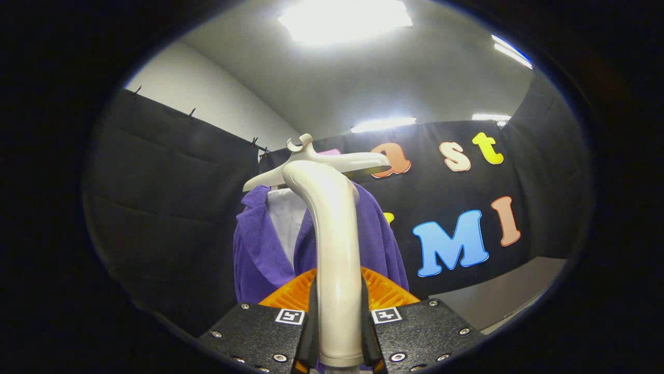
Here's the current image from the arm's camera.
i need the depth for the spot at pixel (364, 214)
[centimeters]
The camera is 28.7 centimeters from the spot at pixel (364, 214).

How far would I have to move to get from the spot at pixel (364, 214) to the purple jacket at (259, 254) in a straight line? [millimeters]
Somewhere around 213 millimeters.

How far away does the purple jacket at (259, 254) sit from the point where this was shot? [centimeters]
Approximately 27.9 centimeters.

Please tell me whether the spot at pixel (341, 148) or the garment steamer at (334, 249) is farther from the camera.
The spot at pixel (341, 148) is the more distant one.

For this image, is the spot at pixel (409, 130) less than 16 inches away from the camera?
no

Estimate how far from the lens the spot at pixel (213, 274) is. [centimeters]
About 59.2 centimeters from the camera.

